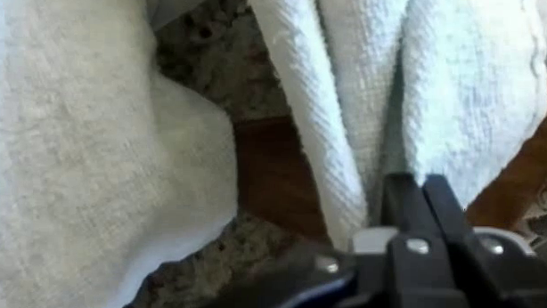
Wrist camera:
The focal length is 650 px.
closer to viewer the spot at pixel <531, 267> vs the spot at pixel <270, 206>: the spot at pixel <531, 267>
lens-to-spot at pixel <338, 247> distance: 16.4 centimetres
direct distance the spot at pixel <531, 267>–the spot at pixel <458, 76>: 5.5 centimetres
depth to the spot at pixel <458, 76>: 15.7 centimetres
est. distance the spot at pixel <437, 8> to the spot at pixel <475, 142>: 3.5 centimetres
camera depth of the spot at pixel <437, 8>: 15.3 centimetres
